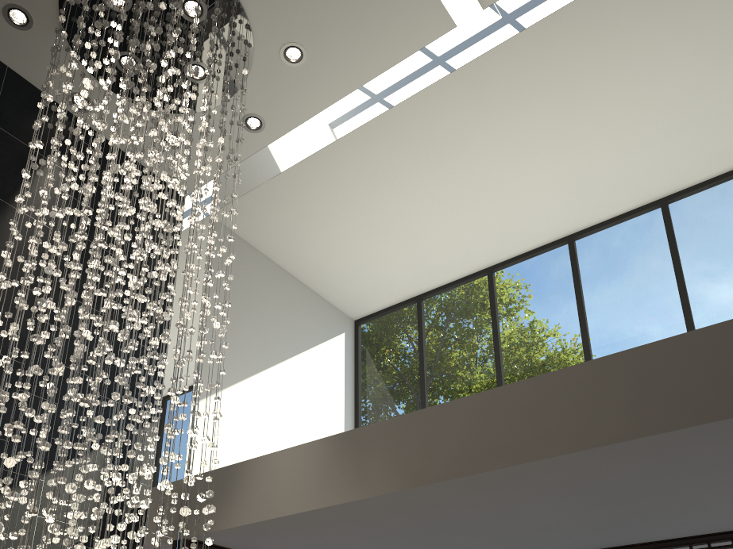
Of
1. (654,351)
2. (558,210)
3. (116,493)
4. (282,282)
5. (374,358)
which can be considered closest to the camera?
(654,351)

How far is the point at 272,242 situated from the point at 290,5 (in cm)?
248

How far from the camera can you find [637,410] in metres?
3.41

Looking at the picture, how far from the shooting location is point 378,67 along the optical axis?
5536mm

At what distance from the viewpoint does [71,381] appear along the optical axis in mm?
3656

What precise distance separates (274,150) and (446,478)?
3.41 m

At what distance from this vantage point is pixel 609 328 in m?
6.32

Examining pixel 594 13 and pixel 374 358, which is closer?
pixel 594 13

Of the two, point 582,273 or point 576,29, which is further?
point 582,273

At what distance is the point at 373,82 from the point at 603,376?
304 cm

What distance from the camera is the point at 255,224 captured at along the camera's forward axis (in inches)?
272

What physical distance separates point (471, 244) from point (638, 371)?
3.76 m

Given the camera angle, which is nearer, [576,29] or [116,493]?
[116,493]

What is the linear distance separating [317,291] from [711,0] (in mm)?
4344

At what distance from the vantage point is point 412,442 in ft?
13.5

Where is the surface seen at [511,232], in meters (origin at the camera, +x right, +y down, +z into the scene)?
(1.42, -0.38, 7.04)

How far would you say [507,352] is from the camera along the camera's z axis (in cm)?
683

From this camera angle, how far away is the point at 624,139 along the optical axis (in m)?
6.11

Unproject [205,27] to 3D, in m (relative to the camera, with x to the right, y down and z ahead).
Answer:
(-1.11, -1.65, 5.25)

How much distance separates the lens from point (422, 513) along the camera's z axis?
14.4ft

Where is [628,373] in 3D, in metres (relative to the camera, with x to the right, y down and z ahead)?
(1.35, 0.50, 3.54)

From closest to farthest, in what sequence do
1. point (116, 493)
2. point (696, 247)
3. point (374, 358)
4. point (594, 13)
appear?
point (116, 493) < point (594, 13) < point (696, 247) < point (374, 358)

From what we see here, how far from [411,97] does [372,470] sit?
2.99 metres
